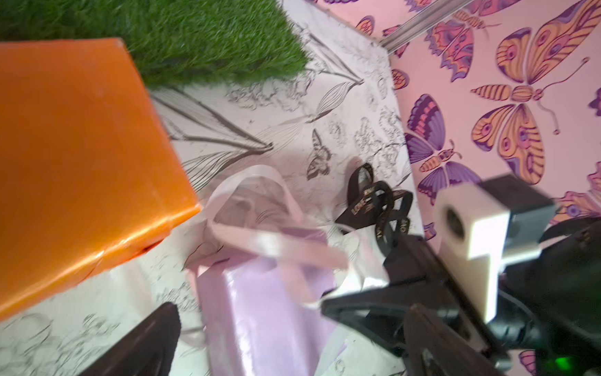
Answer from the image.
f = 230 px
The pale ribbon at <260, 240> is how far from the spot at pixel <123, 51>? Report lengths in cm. 17.3 centimetres.
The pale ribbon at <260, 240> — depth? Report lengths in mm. 205 millimetres.
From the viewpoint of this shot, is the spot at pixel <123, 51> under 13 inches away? Yes.
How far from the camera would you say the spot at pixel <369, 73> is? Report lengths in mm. 581 millimetres.
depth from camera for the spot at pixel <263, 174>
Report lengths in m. 0.325 metres.
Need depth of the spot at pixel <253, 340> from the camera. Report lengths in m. 0.197 metres.
